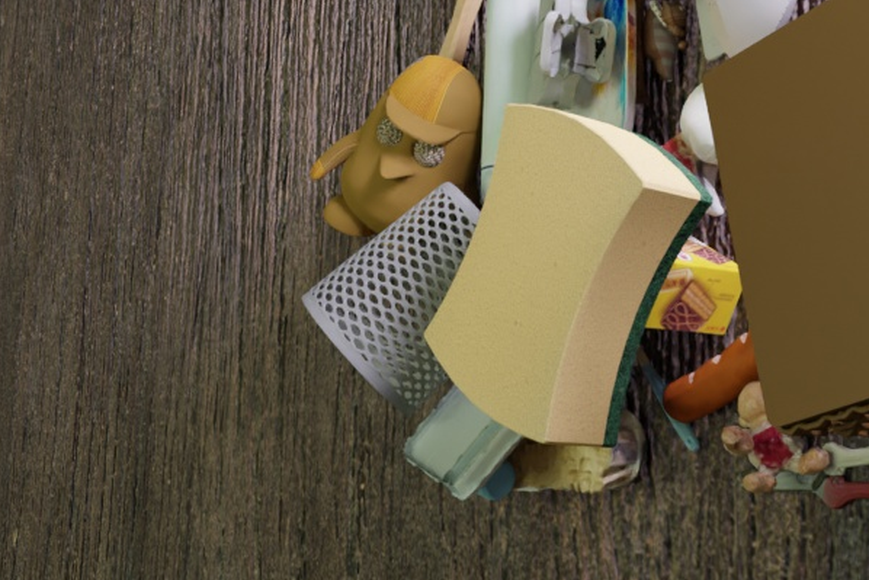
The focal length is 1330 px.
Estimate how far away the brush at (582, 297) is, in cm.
109.2
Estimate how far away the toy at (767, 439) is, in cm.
104.3
